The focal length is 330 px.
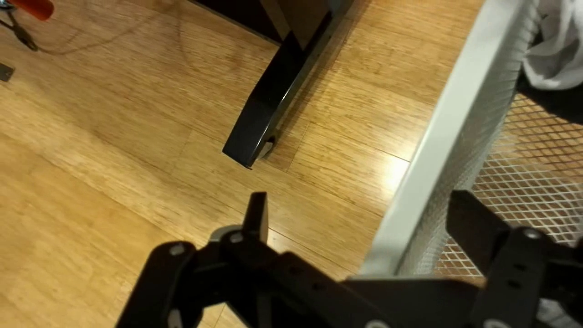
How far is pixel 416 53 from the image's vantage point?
772 millimetres

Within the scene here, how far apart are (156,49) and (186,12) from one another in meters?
0.14

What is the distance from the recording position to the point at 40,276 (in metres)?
0.97

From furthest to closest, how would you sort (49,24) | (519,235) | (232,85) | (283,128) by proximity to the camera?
(49,24), (232,85), (283,128), (519,235)

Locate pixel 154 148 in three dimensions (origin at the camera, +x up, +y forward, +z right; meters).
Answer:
(0.049, 0.926, -0.386)

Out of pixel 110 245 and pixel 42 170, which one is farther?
pixel 42 170

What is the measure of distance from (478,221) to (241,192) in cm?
73.7

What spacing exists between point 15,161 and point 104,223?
41.8 cm

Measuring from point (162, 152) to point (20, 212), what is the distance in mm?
519

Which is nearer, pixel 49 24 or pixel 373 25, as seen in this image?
pixel 373 25

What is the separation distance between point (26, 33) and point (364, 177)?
1.21 m

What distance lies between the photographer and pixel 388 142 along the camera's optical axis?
76.0cm

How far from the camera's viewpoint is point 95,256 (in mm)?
929

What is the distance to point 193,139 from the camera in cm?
89.7

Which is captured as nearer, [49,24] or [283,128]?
[283,128]

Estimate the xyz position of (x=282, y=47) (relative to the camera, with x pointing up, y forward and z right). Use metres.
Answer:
(0.241, 0.679, -0.023)

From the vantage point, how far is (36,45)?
1.11 meters

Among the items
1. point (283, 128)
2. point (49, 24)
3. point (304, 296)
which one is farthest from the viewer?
point (49, 24)

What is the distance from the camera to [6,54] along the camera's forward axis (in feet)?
3.77

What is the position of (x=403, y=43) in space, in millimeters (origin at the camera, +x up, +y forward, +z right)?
(287, 784, 257)

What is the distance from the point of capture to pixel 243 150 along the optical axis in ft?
2.31

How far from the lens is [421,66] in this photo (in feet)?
2.51

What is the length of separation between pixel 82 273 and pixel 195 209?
389 mm
